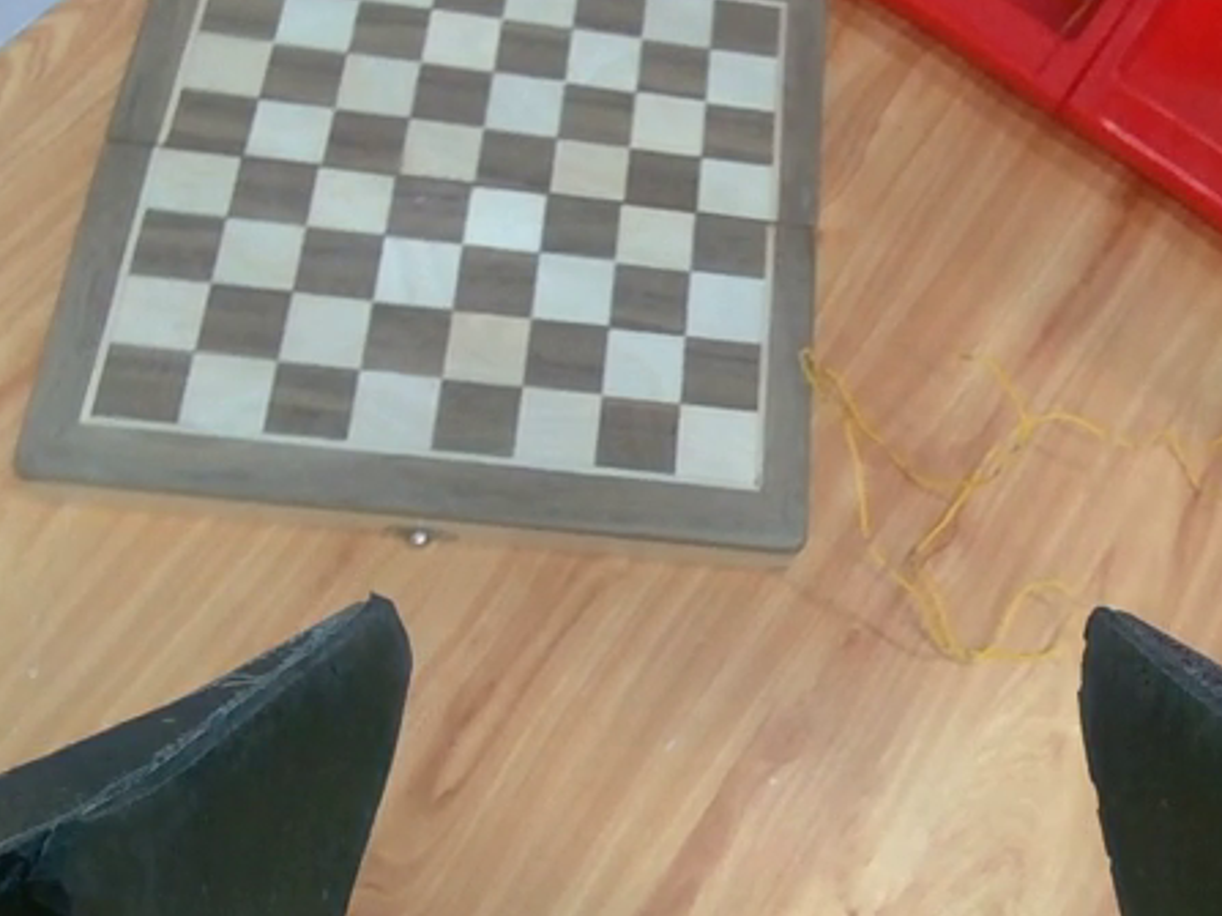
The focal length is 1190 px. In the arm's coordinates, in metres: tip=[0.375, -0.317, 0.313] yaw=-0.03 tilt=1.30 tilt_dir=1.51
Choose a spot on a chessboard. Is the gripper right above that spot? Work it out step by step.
Chessboard: at (433, 313)
Where the gripper would land: (653, 873)
Offset right in the picture ≈ -0.096 m
Offset up in the picture ≈ 0.205 m
Picture right, in the arm's axes = (cos(yaw), sin(yaw)) = (cos(-0.03), sin(-0.03)) = (1.000, -0.030)
Picture up, in the arm's axes = (-sin(yaw), cos(yaw)) = (0.030, 1.000)
Move = offset right × picture right + offset up × picture up = -0.096 × (1.000, -0.030) + 0.205 × (0.030, 1.000) = (-0.090, 0.208) m
New position = tip + move = (0.375, -0.317) + (-0.090, 0.208) = (0.285, -0.109) m
Distance to move = √((-0.090)² + 0.208²) = 0.227 m
Lined up (within 0.02 m)? 0.227 ≥ 0.02, so no
